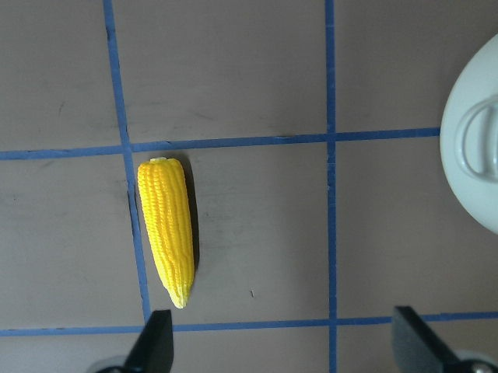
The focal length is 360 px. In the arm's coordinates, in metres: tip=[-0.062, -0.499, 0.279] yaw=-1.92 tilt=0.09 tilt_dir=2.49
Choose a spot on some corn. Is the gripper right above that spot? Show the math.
Corn: at (161, 178)
Going straight down, the gripper lands at: (267, 190)
Offset right in the picture ≈ -0.115 m
Offset up in the picture ≈ 0.024 m
Picture right, in the arm's axes = (cos(yaw), sin(yaw)) = (cos(-1.92), sin(-1.92)) = (-0.342, -0.940)
Picture up, in the arm's axes = (-sin(yaw), cos(yaw)) = (0.940, -0.342)
Move = offset right · picture right + offset up · picture up = -0.115 · (-0.342, -0.940) + 0.024 · (0.940, -0.342) = (0.062, 0.100) m
Goal = tip + move = (-0.062, -0.499) + (0.062, 0.100) = (0.000, -0.399) m
Length of the move = √(0.062² + 0.100²) = 0.118 m
Lined up (within 0.02 m)? 0.118 ≥ 0.02, so no
